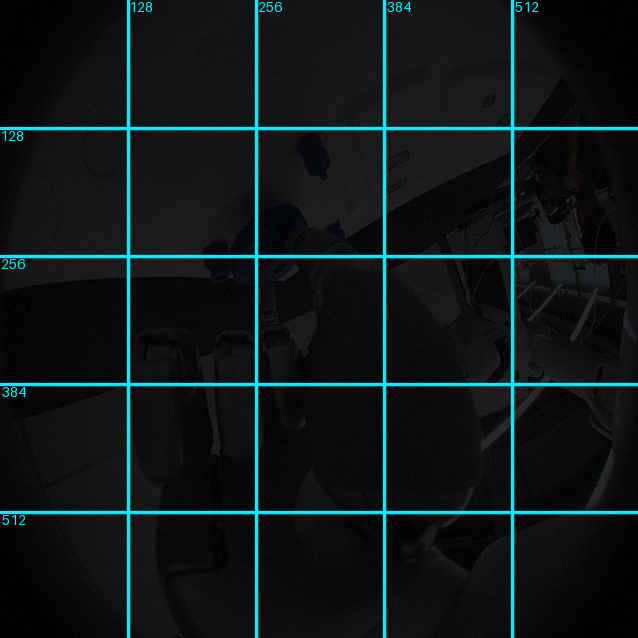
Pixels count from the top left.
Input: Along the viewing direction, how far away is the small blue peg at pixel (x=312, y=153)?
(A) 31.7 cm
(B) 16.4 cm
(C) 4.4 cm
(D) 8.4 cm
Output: (D)
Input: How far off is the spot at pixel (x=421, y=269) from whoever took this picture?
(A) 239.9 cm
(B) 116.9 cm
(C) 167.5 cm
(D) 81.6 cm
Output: (B)
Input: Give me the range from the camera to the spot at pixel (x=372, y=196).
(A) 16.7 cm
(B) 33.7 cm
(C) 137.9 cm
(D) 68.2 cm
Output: (A)
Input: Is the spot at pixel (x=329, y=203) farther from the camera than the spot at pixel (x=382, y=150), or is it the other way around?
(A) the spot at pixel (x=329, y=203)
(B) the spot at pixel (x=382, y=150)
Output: (A)
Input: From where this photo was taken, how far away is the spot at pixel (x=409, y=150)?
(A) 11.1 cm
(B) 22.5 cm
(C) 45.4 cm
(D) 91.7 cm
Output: (A)
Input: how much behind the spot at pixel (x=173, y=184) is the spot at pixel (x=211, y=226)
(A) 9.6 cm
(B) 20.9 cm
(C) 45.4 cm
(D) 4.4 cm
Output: (D)
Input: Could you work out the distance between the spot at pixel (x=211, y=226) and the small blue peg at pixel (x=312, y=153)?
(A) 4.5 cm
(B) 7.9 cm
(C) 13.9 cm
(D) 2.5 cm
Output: (B)
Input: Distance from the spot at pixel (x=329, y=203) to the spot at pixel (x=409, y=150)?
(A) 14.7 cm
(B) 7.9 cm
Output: (B)
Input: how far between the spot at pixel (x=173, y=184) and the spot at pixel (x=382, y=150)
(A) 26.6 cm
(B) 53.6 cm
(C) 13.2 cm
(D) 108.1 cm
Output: (C)
